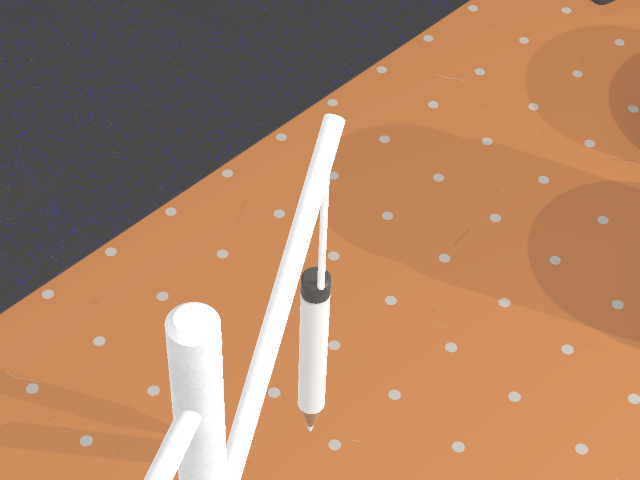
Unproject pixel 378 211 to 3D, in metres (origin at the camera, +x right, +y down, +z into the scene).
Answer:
(0.028, -0.013, 0.662)

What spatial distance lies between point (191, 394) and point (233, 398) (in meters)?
0.270

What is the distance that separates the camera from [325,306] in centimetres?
48.3

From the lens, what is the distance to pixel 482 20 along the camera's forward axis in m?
0.755

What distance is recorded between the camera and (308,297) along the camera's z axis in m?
0.478

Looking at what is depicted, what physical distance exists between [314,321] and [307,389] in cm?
4.1

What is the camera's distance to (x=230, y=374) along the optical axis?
59.9cm

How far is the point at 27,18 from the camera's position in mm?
1821

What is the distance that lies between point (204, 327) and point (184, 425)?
0.093 feet

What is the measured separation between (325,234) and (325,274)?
0.091 ft

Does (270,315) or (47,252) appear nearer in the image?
(270,315)

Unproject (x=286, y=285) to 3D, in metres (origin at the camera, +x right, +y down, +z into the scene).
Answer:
(-0.010, 0.013, 0.408)

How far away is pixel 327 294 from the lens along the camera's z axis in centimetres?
47.9

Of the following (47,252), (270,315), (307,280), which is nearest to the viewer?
(270,315)

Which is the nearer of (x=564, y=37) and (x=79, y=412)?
(x=79, y=412)

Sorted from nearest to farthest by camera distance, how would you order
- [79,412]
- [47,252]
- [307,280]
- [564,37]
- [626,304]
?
[307,280] < [79,412] < [626,304] < [564,37] < [47,252]

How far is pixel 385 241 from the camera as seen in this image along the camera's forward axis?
65.0 centimetres

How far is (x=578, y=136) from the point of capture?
69.9cm

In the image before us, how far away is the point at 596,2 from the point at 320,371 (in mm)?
345

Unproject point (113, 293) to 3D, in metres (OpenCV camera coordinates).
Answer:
(-0.092, 0.024, 0.626)

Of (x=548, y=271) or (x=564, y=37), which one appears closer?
(x=548, y=271)

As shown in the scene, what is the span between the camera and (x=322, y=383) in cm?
51.8

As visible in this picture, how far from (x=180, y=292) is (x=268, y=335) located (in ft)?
0.749
